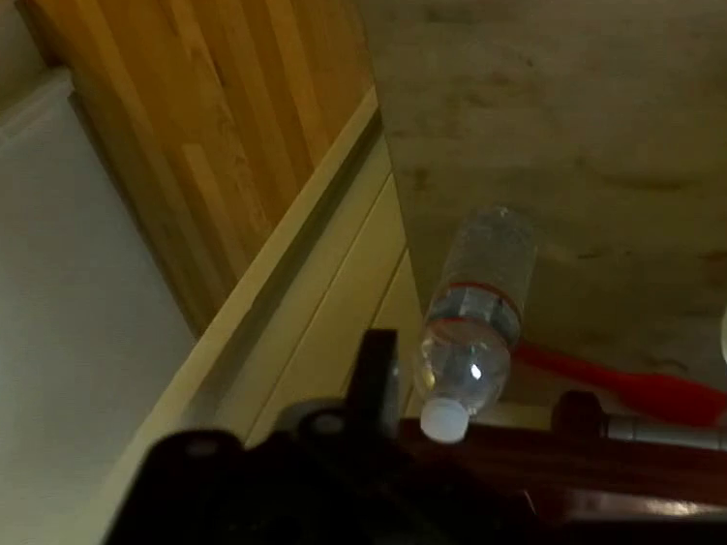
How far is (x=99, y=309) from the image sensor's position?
1921mm

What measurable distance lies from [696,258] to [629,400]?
0.166m

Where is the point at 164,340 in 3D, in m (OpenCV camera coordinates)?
(-0.572, 0.198, 2.155)

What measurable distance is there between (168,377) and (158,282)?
0.292 m

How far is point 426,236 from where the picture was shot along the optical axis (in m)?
0.580

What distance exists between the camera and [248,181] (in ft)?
5.962

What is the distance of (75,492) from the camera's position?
188.8 cm

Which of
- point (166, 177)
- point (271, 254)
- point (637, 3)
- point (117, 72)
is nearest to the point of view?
point (637, 3)

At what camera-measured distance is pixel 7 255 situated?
1.668m

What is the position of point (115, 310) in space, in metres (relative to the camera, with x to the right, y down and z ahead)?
(-0.645, 0.100, 1.969)

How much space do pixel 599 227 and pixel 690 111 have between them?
11.2cm

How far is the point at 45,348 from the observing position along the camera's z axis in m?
1.779

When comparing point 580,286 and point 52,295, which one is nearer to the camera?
point 580,286

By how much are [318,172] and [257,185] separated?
656 mm

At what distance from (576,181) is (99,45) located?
145.6 cm

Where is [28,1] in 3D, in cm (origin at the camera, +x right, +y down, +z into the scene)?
(-72.3, -59.3, 166.2)

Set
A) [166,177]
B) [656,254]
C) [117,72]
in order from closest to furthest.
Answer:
[656,254] → [117,72] → [166,177]

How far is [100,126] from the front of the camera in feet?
6.049

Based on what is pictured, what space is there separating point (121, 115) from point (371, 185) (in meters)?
0.884

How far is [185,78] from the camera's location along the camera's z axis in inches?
65.60

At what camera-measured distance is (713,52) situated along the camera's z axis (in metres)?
0.415

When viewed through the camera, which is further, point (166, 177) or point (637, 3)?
point (166, 177)

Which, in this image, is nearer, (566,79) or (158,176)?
(566,79)
